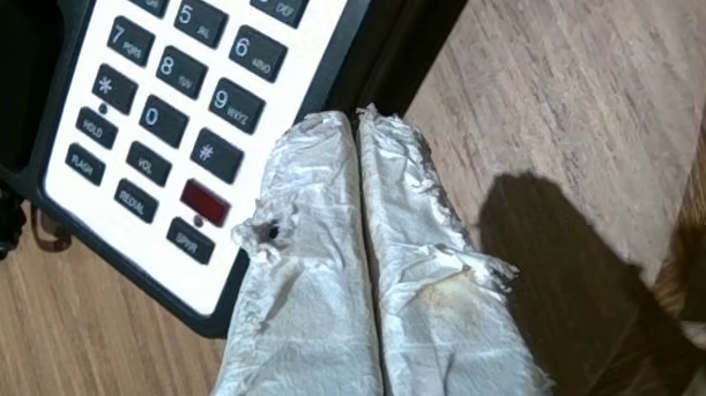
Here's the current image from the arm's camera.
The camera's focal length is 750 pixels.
range the keys at (205, 16) to the spot at pixel (402, 270): 12.7 cm
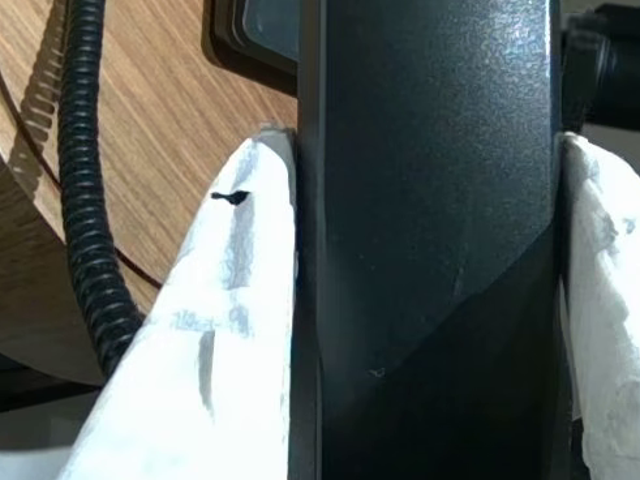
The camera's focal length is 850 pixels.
range the spot at pixel (67, 343) to the spot at pixel (9, 260): 5.7 cm
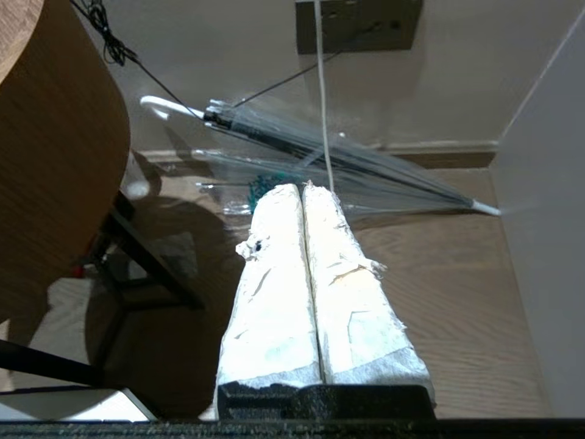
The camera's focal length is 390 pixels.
range the spot at pixel (72, 168) to the spot at pixel (582, 155): 64.4 cm
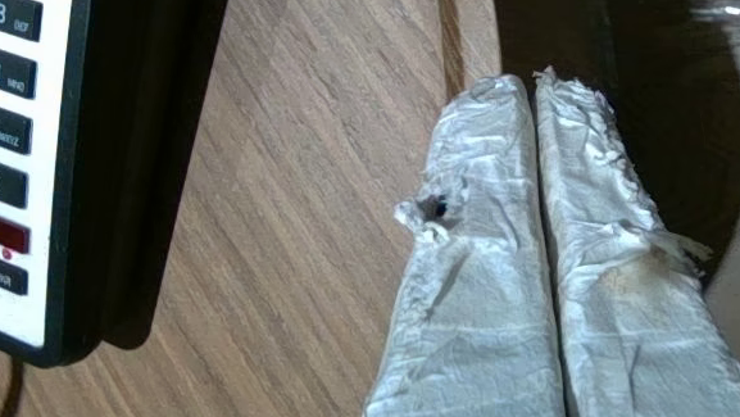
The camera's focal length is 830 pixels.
range the spot at pixel (186, 50) to the table at (300, 75): 3.8 cm
